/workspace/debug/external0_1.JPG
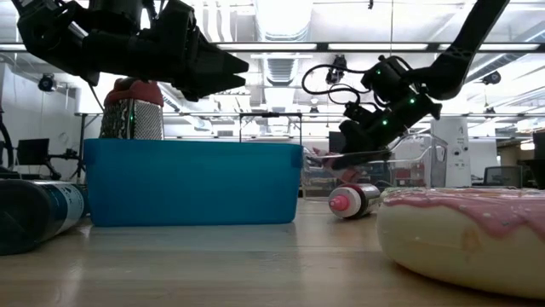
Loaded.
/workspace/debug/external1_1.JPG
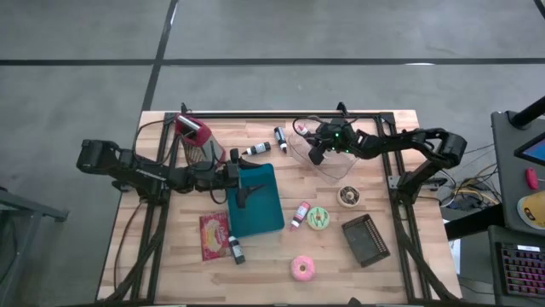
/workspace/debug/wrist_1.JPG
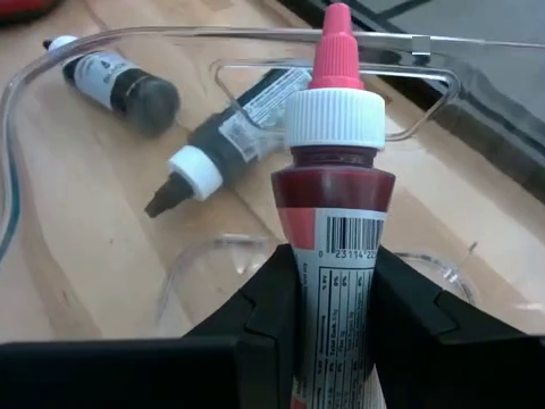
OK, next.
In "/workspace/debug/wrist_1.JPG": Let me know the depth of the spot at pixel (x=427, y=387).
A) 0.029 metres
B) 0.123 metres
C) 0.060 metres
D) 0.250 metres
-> C)
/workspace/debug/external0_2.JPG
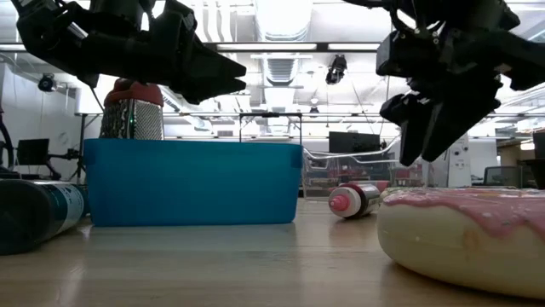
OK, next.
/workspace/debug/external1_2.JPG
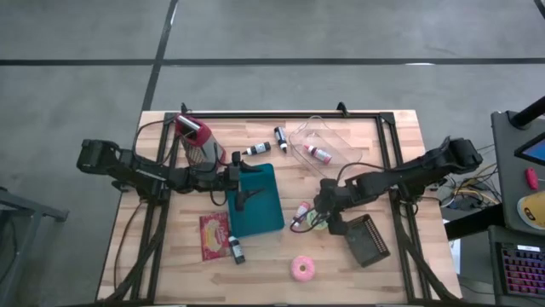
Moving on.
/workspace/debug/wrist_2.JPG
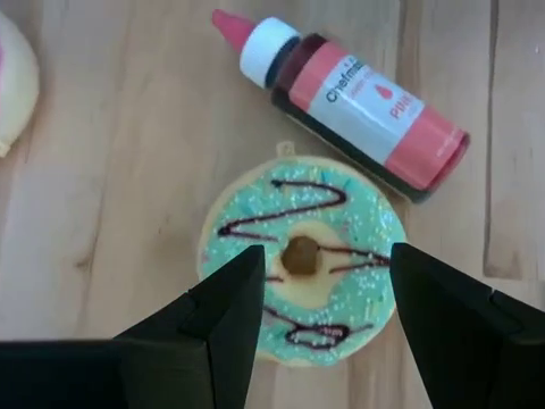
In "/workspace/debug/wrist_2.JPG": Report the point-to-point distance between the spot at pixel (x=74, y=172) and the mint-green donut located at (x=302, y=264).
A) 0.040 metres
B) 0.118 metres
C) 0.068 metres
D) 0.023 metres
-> B)
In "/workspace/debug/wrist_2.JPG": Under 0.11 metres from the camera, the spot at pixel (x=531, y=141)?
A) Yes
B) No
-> B)
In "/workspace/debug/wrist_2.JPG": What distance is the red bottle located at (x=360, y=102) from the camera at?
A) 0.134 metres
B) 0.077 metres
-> A)
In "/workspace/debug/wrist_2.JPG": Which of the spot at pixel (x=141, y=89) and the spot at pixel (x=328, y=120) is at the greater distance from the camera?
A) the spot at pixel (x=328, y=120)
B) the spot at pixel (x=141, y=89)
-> B)
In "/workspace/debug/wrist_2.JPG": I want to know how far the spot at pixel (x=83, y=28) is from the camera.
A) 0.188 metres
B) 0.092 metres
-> A)
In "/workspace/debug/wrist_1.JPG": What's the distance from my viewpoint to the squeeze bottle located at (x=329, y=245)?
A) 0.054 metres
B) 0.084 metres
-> B)
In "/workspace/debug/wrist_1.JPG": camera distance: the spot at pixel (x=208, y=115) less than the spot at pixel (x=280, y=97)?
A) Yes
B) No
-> B)
